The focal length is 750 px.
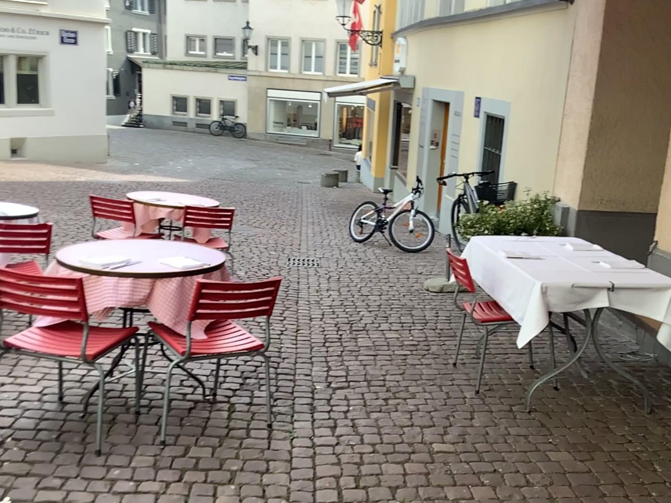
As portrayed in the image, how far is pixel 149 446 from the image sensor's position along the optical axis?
3423 millimetres

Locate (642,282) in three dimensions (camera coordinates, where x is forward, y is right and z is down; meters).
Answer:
(3.75, 1.55, 0.16)

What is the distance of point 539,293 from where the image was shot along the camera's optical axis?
3.77 m

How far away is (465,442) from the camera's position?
3.59 metres

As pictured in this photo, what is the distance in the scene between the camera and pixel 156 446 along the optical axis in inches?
135

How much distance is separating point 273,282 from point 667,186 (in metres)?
2.74

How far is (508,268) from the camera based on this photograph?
4095 mm

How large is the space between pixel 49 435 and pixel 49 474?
397 millimetres

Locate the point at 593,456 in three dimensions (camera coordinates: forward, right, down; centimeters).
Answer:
(348, 120, 96)

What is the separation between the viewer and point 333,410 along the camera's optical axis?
3.95 metres

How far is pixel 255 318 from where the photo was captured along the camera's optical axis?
11.1 ft

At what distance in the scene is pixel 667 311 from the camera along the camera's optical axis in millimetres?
3743

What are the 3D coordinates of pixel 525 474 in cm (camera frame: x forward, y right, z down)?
(327, 83, 97)

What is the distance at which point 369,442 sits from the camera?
140 inches
